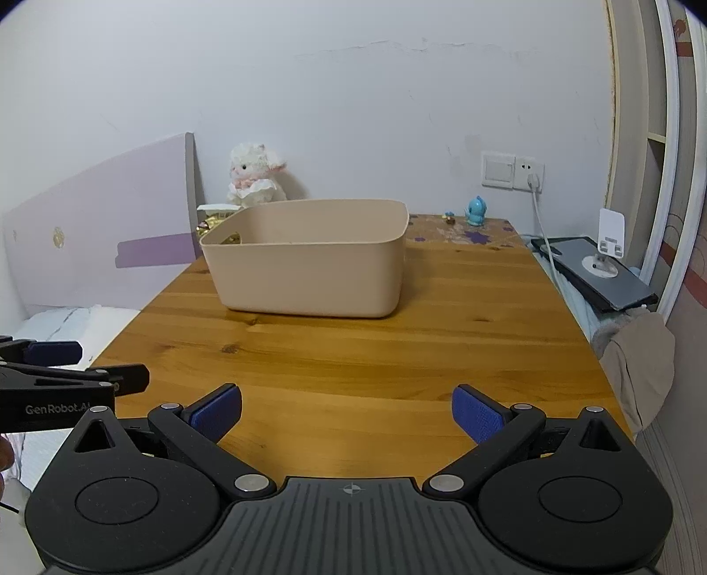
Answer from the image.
### Estimate the depth separation of pixel (280, 314) relative to pixel (414, 372). (in cm) Round it.
12 centimeters.

### What's the range from the camera to pixel (195, 347), in cm? Round it.
43 centimeters.

### Of pixel (575, 407) and pixel (490, 233), which sits deeper in the scene?
Pixel (490, 233).

### Let me know the depth of pixel (560, 109). (in cm) Round it.
61 centimeters.

### Report the depth value at pixel (326, 174). (in cm) Round it.
82 centimeters.

### Find the distance between pixel (326, 174) and pixel (280, 314). (in cm) Round it.
49 centimeters.

### What's the as-the-crow-flies distance from pixel (195, 347) to pixel (490, 233), in cm? Round it.
66 centimeters.

